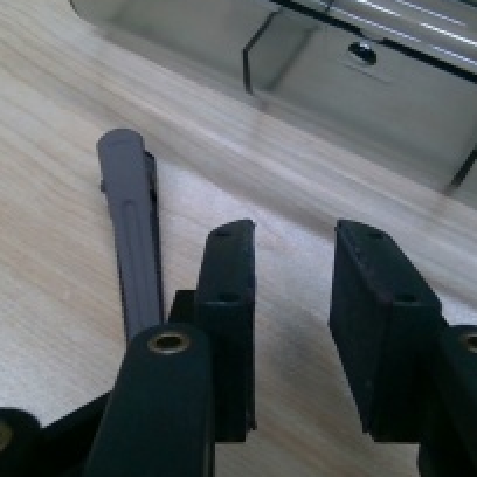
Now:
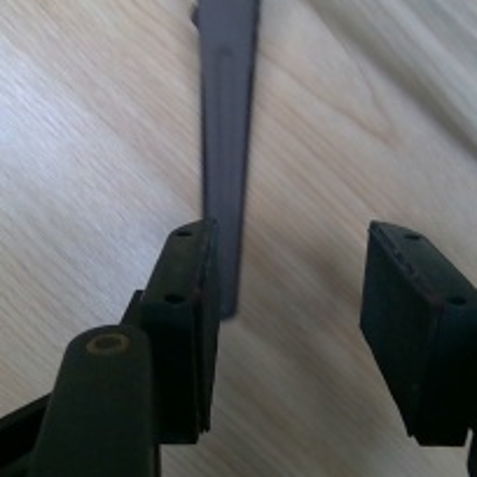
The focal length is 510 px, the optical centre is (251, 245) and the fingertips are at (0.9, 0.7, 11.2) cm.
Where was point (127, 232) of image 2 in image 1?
[57, 380]
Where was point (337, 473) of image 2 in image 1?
out of view
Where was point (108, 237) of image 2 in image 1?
[37, 388]
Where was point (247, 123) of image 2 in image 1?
[157, 257]
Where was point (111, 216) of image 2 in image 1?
[40, 368]
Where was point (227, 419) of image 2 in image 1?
out of view
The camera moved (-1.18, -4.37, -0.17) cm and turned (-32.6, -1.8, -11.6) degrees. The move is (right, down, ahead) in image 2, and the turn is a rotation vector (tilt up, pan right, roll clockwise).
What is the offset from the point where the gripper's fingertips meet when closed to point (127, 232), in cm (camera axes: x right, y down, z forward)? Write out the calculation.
Match in image 1: (57, 380)
Lens distortion: small
Without the rotation = (57, 380) rotated by (32.6, 1.8, 11.6) degrees = (76, 41)
Shift in y = 41 - 232 = -191 px
Pixels from centre = 41 - 245 = -204 px
Depth = (focal length · move down - pixels from centre · move ahead) / shift = (510 · (-4.37) - (-204) · (-0.17)) / (-191) = (-2228.7 - 34.68) / (-191) = -2263.38 / (-191) = 11.9 cm
Right of the camera = (x - centre x) · depth / focal length = (127 - 251) · 11.9 / 510 = -2.9 cm
Down from the camera = (y - centre y) · depth / focal length = (232 - 245) · 11.9 / 510 = -0.3 cm
From the fingertips = (right, down, depth) - fingertips = (-2.9, -0.3, 11.9) - (0.9, 0.7, 11.2) = (-3.8, -1.0, 0.7) cm
If I closed now, would that point be between the fingertips? maybe
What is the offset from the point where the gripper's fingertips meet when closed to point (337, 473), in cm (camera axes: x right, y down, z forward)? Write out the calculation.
Match in image 1: out of view, so can't triangulate
Estimated depth ≈ 12.6 cm
Right of the camera = (x - centre x) · depth / focal length = (337 - 251) · 12.6 / 510 = 2.1 cm
Down from the camera = (y - centre y) · depth / focal length = (473 - 245) · 12.6 / 510 = 5.6 cm
From the fingertips = (right, down, depth) - fingertips = (2.1, 5.6, 12.6) - (0.9, 0.7, 11.2) = (1.2, 4.9, 1.4) cm
If I closed now, would that point be between the fingertips? no
